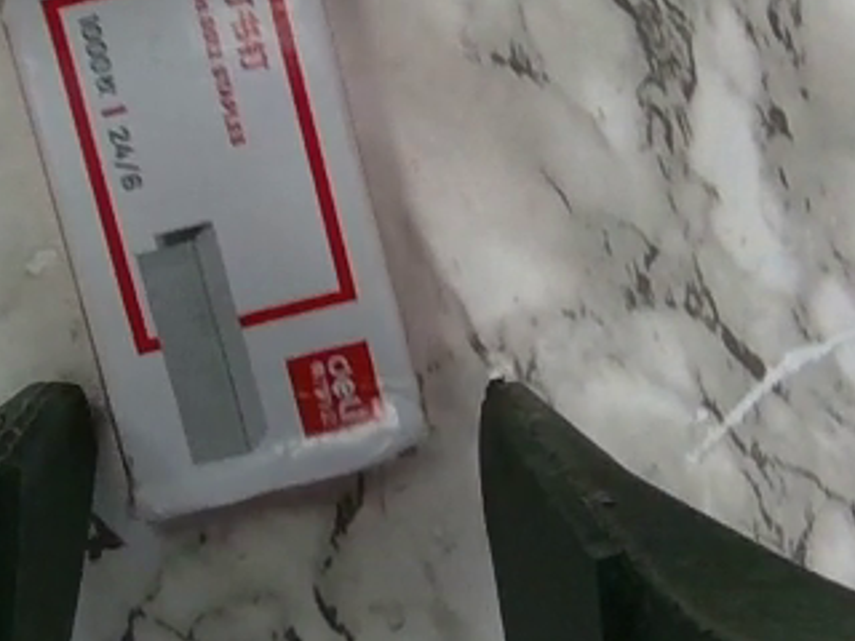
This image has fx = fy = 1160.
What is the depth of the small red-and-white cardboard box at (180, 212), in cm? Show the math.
Real size ≈ 3.7 cm
Opposite edges: (65, 241), (358, 169)
Apparent size = sqrt((358 - 65)^2 + (241 - 169)^2) = 302 px
Depth = focal length * real size / apparent size = 1160 * 3.7 / 302 = 14.2 cm
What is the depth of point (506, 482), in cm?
12.3
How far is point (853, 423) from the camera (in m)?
0.161
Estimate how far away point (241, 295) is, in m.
0.144
